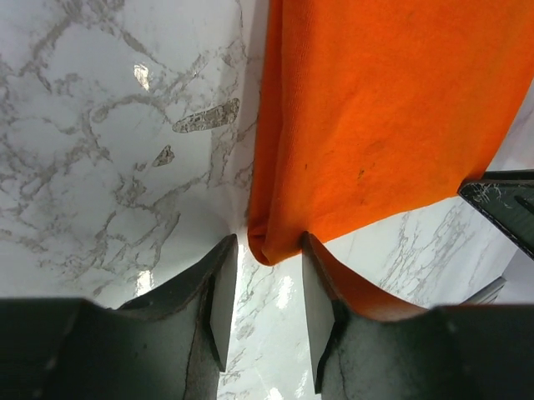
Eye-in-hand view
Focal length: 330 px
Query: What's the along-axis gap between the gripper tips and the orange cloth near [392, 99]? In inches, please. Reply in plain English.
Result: Only counting the approach direction, the orange cloth near [392, 99] is forward of the fingertip plane by 2.0 inches.
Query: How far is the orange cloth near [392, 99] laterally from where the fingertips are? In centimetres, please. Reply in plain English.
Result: The arm's lateral step to align the jaws with the orange cloth near [392, 99] is 5.8 centimetres right.
